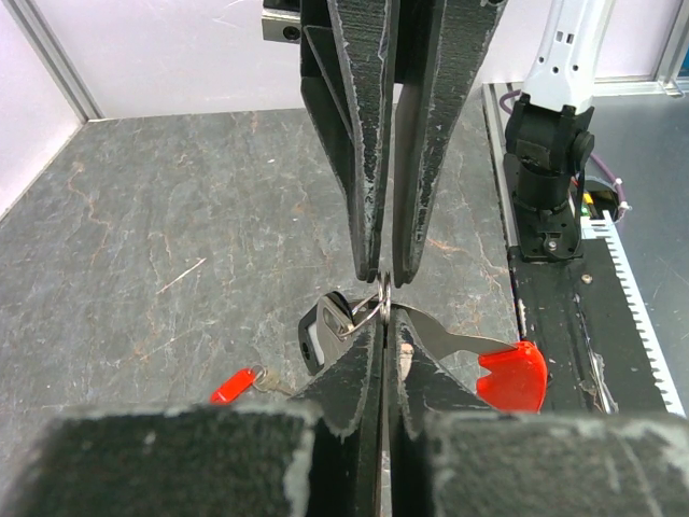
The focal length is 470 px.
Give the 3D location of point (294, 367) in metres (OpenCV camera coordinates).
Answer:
(-0.049, 0.110, 0.474)

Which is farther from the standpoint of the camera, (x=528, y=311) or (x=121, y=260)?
(x=121, y=260)

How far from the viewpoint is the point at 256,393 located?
0.462m

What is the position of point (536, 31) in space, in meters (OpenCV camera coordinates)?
(0.303, -0.358, 0.704)

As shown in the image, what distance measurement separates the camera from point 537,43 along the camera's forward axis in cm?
71.7

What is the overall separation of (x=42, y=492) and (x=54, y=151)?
93.9 centimetres

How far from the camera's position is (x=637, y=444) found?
0.098 feet

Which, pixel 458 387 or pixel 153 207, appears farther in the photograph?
pixel 153 207

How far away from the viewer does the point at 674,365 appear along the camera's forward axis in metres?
0.404

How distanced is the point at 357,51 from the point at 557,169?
0.422 metres

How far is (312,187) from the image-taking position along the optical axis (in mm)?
663

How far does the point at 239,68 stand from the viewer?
0.814 meters

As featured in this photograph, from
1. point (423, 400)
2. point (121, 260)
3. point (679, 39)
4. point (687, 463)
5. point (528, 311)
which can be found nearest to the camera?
point (687, 463)

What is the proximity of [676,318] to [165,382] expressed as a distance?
0.519 m

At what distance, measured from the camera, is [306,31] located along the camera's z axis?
14.8cm

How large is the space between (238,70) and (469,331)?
613 millimetres

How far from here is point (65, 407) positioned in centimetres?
48.7
